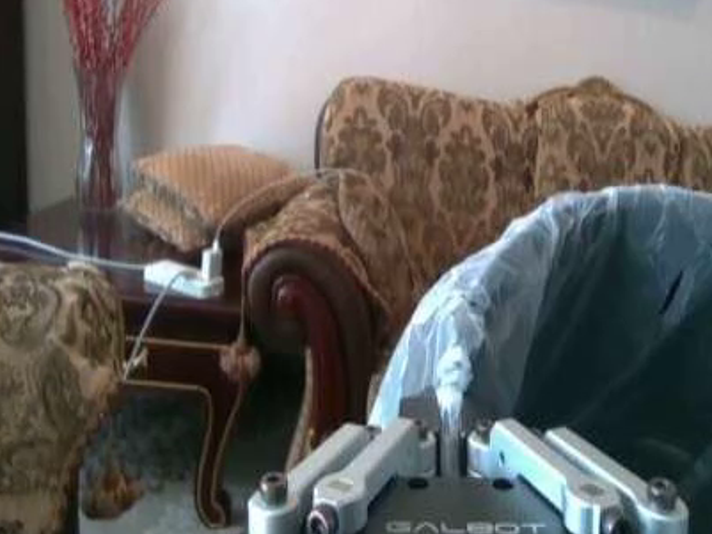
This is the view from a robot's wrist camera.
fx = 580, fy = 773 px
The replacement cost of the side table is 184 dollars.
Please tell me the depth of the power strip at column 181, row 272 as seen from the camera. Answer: About 1.57 meters
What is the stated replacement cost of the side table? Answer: The stated replacement cost of the side table is 184 dollars.
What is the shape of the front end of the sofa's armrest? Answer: A rounded scroll
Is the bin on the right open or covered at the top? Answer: Open at the top
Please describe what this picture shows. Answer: The picture shows a living area with a patterned sofa, a dark wooden side table holding cushions, a power strip and a vase, and a bin lined with a plastic bag in front of a robotic gripper.
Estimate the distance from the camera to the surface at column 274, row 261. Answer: About 1.45 meters
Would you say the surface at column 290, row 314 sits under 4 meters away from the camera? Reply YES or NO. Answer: YES
